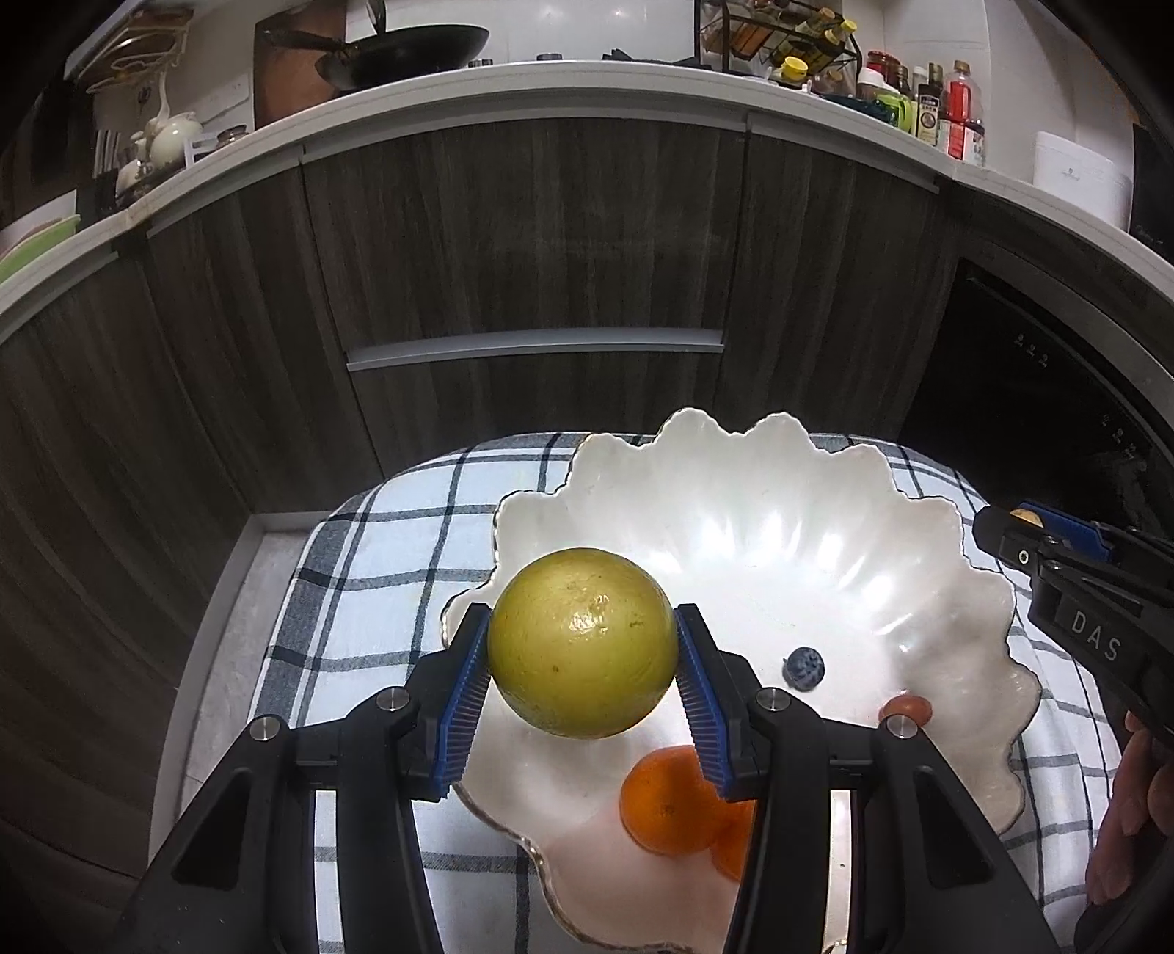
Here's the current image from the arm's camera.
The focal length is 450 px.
If an object sitting exactly at the photo's centre swapped places with the small red tomato at (915, 707), which way would that object move, left or right? Answer in JSON.
Answer:
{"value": "right"}
Tapping the blueberry on its right side as the camera sees it: will that move the blueberry away from the yellow-green round fruit at (580, 641)? Answer in JSON.
Answer:
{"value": "no"}
If the yellow-green round fruit at (580, 641) were picked up and set down right beside the blueberry, would it have moved mostly away from the camera or toward the camera? Answer in JSON.
Answer:
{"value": "away from the camera"}
Tapping the yellow-green round fruit at (580, 641) on its right side as the camera sees it: will that move the yellow-green round fruit at (580, 641) away from the small red tomato at (915, 707)? Answer in JSON.
Answer:
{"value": "yes"}
